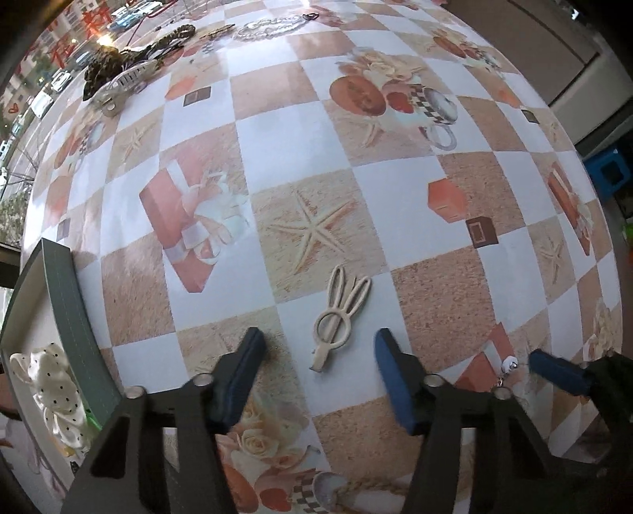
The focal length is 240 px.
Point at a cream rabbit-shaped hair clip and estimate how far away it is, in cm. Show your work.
Pixel: (340, 316)
Opposite edges: (320, 371), (349, 285)
Apparent size = √((349 − 320)² + (371 − 285)²) = 91 px
Actual size ≈ 4.7 cm
Depth = focal length × actual size / apparent size = 240 × 4.7 / 91 = 12.4 cm
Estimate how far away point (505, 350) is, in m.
0.123
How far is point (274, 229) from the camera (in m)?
0.133
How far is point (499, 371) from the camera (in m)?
0.121
